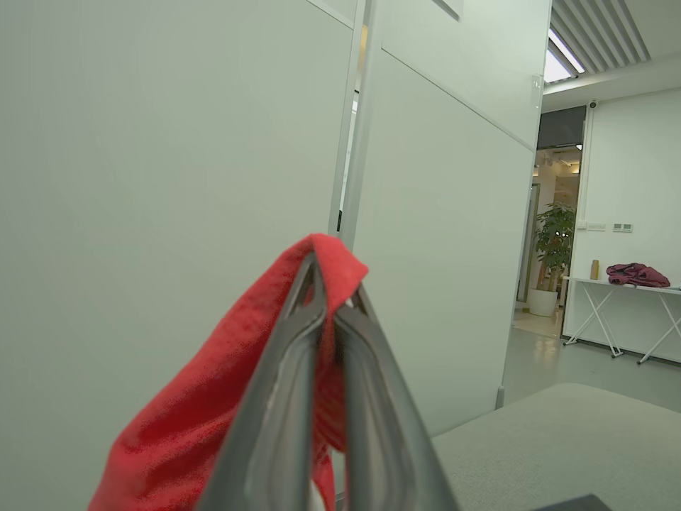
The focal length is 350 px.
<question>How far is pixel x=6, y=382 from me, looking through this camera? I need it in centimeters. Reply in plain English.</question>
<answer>The depth is 44.3 cm.</answer>
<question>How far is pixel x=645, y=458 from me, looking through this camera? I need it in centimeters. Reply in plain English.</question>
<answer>The depth is 73.2 cm.</answer>
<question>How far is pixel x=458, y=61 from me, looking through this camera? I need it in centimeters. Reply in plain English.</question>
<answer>The depth is 105.5 cm.</answer>
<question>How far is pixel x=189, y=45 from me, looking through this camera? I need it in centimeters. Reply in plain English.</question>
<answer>The depth is 56.0 cm.</answer>
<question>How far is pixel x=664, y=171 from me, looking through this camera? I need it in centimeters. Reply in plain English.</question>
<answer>The depth is 336.6 cm.</answer>
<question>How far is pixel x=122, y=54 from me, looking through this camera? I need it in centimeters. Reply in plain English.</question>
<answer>The depth is 49.5 cm.</answer>
